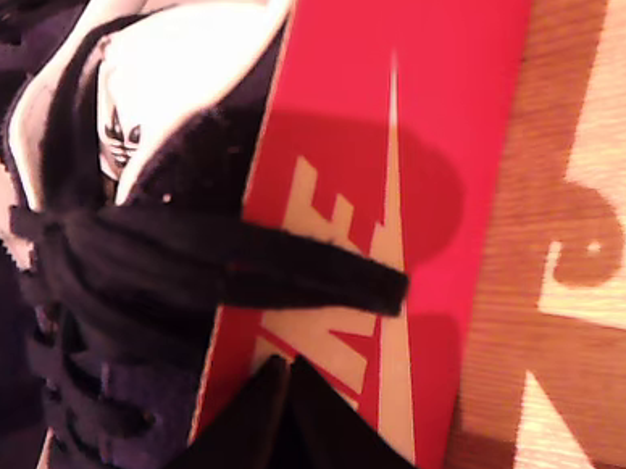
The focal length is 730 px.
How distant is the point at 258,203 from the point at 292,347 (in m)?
0.03

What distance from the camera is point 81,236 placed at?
0.415 ft

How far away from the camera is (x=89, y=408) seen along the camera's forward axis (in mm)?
140

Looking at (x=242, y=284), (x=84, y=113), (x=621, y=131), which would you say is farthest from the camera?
(x=621, y=131)

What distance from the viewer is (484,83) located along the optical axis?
0.586 ft

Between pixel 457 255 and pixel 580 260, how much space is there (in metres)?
0.03

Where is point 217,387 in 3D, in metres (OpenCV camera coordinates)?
(-0.015, 0.024, 0.114)

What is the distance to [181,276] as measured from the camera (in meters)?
0.12

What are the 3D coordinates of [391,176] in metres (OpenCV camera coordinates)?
(0.016, -0.012, 0.149)

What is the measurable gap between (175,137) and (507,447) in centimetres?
11.1

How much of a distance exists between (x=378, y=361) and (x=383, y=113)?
0.05 metres

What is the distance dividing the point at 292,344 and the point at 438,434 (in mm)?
71

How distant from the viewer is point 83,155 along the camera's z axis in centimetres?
14.5

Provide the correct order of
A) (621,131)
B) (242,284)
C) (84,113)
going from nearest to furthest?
1. (242,284)
2. (84,113)
3. (621,131)

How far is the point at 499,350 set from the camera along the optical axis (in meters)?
0.19

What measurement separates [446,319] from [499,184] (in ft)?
0.13

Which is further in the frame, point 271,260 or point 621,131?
point 621,131

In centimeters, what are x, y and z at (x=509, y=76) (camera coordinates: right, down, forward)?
(5.0, -4.0, 19.0)

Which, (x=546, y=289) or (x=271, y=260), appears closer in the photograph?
(x=271, y=260)

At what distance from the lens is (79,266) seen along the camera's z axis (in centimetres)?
13.1

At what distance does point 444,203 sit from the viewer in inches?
6.72

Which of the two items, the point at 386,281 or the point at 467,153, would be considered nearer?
the point at 386,281

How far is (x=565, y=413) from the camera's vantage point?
0.17 meters
